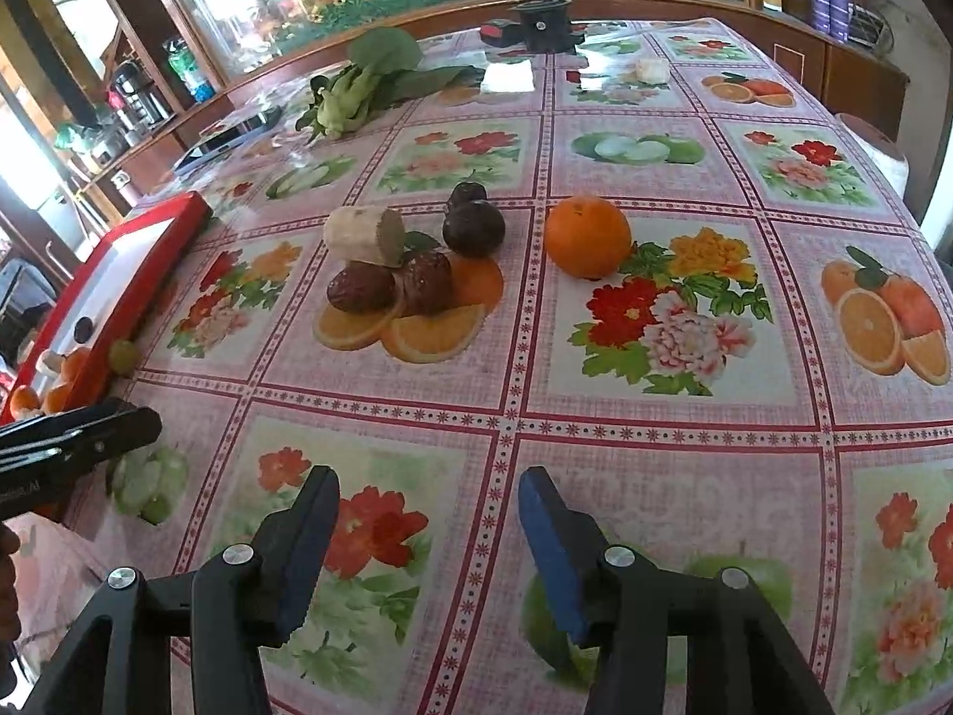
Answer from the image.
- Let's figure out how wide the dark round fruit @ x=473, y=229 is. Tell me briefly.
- Somewhere near 28mm.
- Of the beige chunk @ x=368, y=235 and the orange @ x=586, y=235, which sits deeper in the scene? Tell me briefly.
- I'd go with the beige chunk.
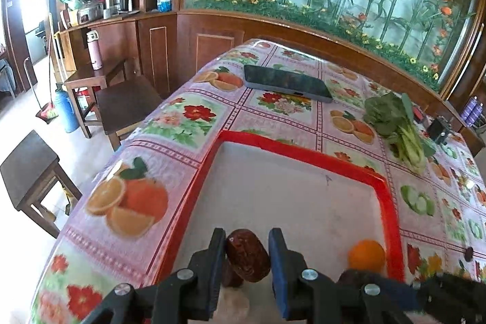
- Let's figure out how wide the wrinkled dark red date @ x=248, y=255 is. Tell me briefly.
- Somewhere near 20mm.
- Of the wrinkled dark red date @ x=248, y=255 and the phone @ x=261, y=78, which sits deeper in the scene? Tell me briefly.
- I'd go with the phone.
